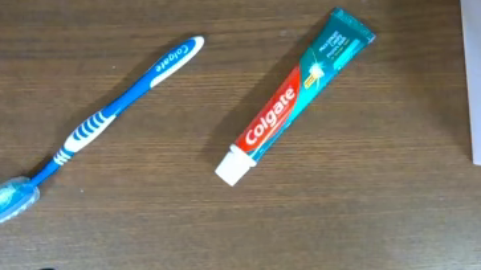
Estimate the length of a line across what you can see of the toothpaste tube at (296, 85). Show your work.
Physical span ≈ 14.5 cm
Opposite edges: (216, 172), (358, 21)
Span in pixels = sqrt((358 - 216)^2 + (172 - 21)^2) = 207 px
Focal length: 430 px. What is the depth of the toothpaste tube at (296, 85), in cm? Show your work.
Depth = focal length * physical span / span in pixels = 430 * 14.5 / 207 = 30.1 cm
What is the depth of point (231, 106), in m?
0.304
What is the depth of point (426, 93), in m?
0.314
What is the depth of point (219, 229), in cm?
30.3
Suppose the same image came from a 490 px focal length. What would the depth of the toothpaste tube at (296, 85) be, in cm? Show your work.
Depth = focal length * physical span / span in pixels = 490 * 14.5 / 207 = 34.3 cm
